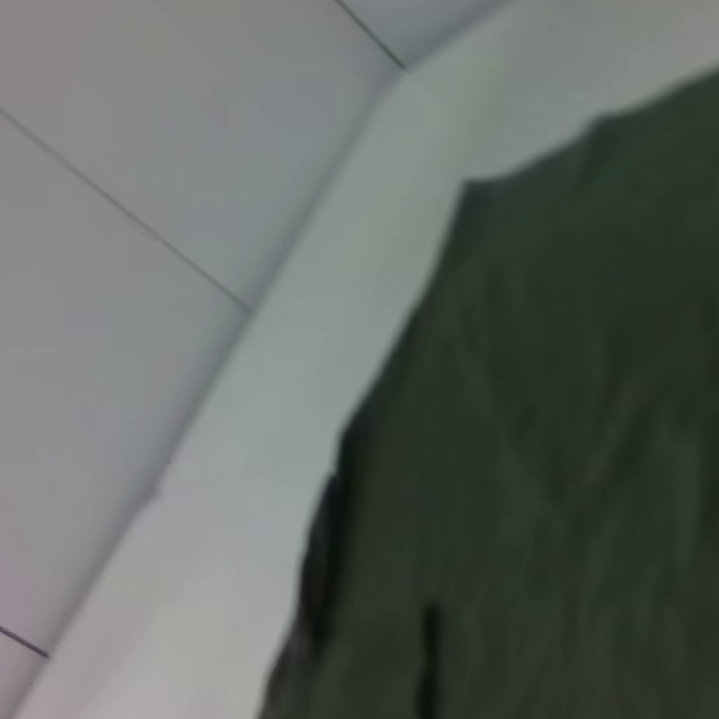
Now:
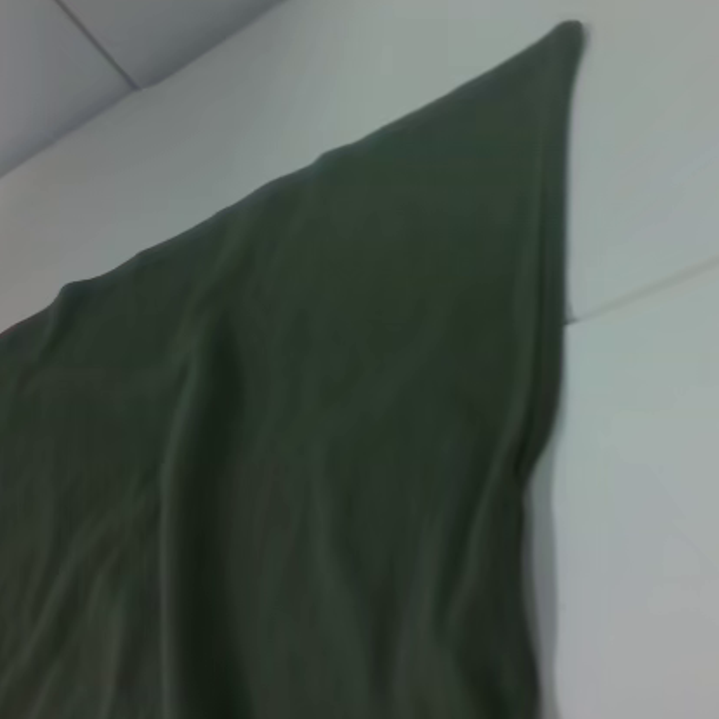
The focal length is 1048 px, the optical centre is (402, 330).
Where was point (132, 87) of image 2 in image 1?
out of view
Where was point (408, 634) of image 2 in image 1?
out of view
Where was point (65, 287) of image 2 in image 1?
[591, 116]
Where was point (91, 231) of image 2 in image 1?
[611, 59]
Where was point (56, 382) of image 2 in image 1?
[591, 214]
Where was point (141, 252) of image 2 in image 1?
[674, 81]
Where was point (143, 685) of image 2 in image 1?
out of view
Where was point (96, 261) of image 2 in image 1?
[620, 91]
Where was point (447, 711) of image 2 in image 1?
out of view
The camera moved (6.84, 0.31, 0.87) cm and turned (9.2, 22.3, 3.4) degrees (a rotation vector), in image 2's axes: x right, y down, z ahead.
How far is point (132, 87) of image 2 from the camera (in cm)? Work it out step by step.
In image 1: out of view, so can't triangulate
Depth ≈ 102.3 cm
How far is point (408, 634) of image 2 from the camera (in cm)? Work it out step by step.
In image 1: out of view, so can't triangulate
Depth ≈ 32.5 cm
